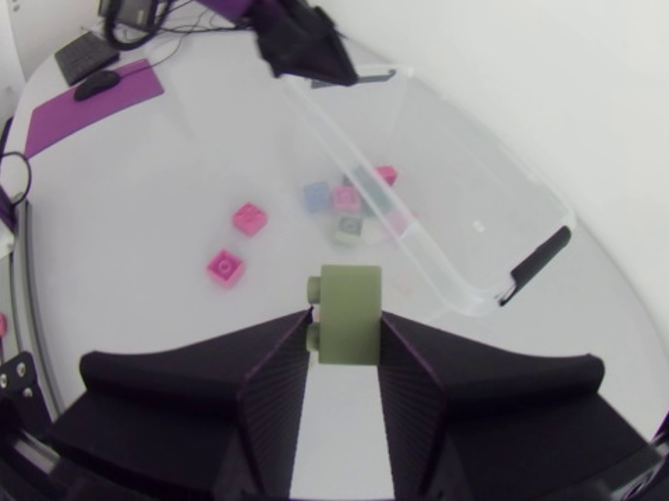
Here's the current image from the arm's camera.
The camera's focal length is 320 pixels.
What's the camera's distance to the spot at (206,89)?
0.549 metres
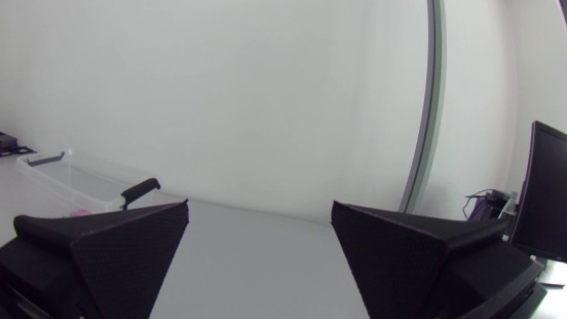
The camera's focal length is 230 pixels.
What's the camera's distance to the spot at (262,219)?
0.750 metres
